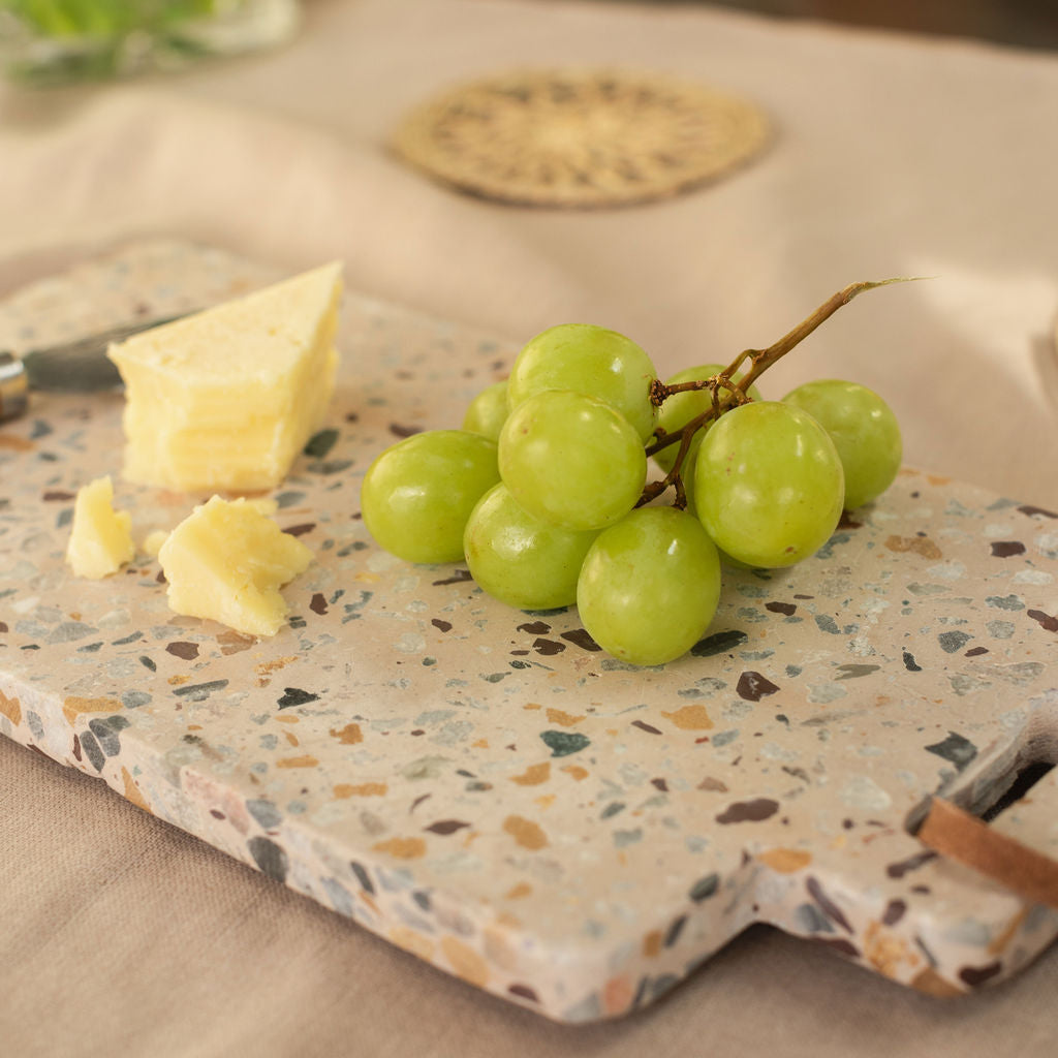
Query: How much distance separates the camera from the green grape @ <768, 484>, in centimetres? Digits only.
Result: 31.2
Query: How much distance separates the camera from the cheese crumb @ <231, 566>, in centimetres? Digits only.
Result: 34.3
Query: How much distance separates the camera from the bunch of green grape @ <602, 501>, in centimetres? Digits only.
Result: 31.2
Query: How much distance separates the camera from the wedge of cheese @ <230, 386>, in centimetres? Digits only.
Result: 38.0
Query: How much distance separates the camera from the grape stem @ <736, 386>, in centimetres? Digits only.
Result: 32.5
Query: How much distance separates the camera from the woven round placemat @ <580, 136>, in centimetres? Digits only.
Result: 57.4
